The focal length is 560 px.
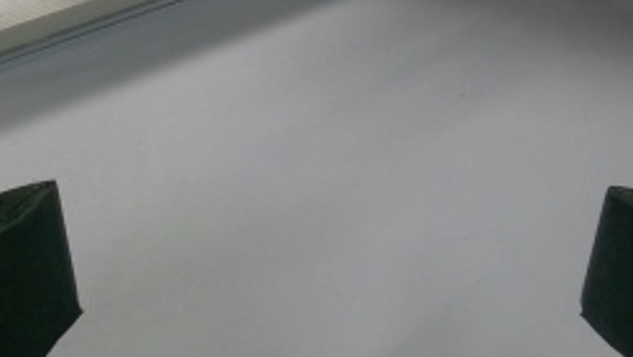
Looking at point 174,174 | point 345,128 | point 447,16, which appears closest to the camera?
point 174,174

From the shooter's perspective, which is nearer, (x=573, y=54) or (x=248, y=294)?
(x=248, y=294)

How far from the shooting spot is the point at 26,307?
78 mm

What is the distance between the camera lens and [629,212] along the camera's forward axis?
0.088 m

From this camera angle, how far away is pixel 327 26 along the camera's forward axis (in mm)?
266

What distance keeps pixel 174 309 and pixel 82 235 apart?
4.3cm

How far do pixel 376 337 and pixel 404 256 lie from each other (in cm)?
3.1

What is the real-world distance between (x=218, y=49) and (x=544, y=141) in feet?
0.465

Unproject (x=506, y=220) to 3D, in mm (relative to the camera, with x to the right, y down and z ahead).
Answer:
(64, 14, 188)

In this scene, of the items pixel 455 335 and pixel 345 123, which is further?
pixel 345 123

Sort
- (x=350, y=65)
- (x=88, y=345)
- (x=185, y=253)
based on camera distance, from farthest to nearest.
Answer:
(x=350, y=65) → (x=185, y=253) → (x=88, y=345)

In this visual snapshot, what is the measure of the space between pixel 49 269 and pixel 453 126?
0.170m

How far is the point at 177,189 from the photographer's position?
0.625 feet

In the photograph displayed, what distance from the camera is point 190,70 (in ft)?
0.783

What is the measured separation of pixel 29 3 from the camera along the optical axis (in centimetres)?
24.2

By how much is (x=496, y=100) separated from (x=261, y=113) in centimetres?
9.6

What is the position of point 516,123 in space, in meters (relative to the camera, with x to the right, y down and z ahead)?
(0.079, -0.021, 0.224)

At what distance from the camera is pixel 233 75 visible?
23.7 cm

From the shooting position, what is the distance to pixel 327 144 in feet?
0.689

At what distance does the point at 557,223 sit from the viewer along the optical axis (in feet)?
0.620

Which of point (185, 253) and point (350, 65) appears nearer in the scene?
point (185, 253)

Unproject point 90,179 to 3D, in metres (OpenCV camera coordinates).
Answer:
(-0.080, 0.001, 0.192)

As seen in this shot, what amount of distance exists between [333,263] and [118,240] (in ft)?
0.226
